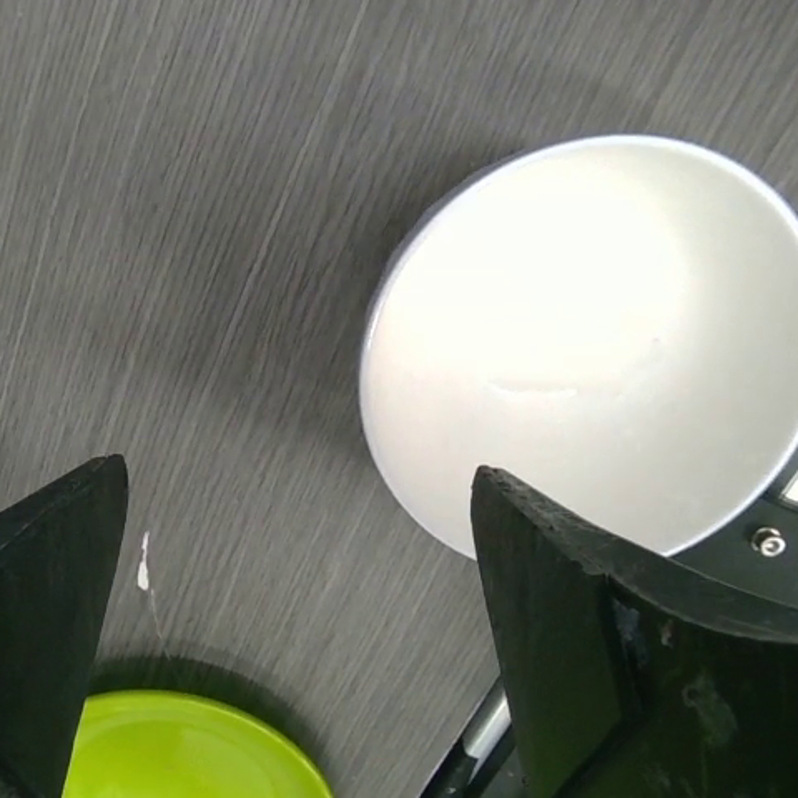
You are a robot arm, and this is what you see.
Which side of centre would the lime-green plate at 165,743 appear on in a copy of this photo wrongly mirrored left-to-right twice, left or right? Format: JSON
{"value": "left"}
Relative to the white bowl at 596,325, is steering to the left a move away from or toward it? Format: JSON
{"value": "away from"}
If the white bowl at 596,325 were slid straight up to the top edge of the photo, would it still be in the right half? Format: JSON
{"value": "yes"}
